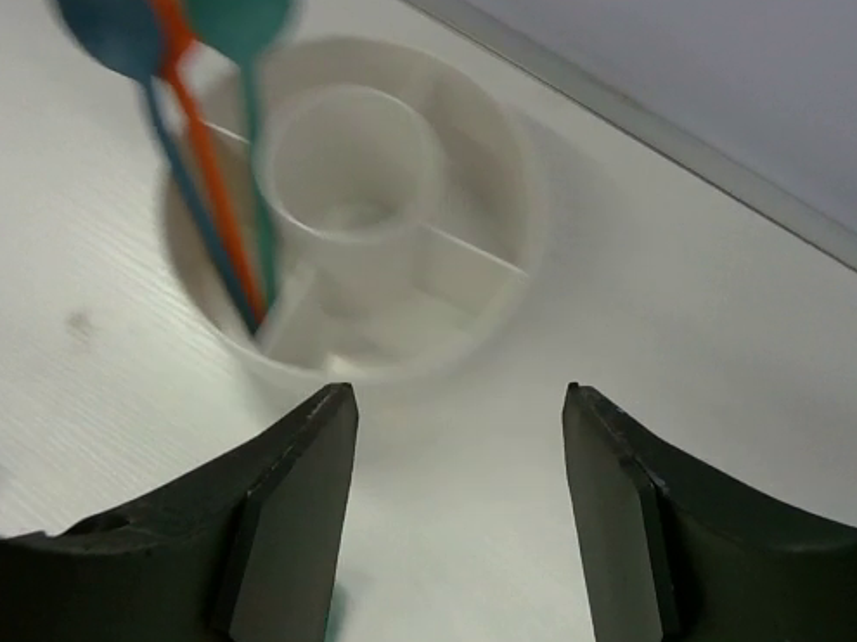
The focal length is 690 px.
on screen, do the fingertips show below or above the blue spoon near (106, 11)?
below
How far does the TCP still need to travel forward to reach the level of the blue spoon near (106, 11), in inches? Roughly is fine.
about 5 in
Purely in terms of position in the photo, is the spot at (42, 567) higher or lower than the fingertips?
lower
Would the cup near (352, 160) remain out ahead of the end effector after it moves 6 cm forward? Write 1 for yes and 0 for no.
1
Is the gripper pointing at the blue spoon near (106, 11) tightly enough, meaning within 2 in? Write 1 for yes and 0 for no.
0
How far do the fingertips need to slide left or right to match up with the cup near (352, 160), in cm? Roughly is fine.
left by 4 cm
